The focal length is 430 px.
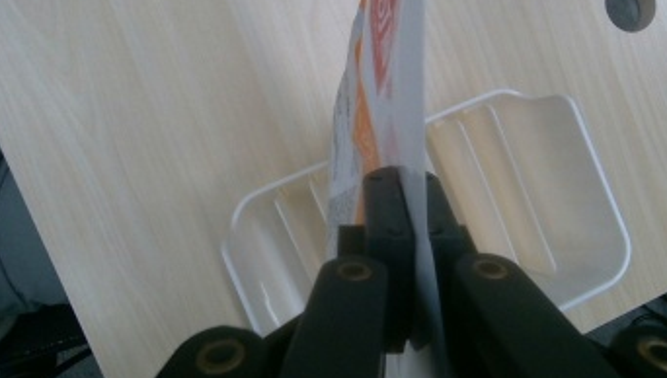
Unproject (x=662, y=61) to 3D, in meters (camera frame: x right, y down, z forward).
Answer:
(0.285, -0.111, 0.345)

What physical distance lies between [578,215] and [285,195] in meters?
0.220

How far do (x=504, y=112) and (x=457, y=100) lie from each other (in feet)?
0.124

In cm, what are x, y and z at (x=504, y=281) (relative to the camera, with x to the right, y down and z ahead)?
(2.8, 1.5, 6.8)

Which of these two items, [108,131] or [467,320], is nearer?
[467,320]

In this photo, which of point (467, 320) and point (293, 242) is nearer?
point (467, 320)

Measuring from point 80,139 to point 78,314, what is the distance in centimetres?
13.0

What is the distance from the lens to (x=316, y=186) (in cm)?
33.0

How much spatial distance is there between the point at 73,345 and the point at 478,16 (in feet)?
1.767

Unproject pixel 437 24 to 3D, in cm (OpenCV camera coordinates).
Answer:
(8.4, -13.3, 33.1)

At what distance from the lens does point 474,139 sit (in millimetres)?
330

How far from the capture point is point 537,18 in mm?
336

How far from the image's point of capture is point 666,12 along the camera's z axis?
1.124 ft

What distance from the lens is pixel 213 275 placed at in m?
0.333

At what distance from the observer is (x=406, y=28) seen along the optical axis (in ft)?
0.281

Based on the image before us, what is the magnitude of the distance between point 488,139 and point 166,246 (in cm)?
26.2

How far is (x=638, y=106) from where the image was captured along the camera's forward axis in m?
0.345

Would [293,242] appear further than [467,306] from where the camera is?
Yes

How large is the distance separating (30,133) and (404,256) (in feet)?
1.111

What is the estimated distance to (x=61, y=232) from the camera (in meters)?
0.324

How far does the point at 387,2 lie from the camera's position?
0.318ft
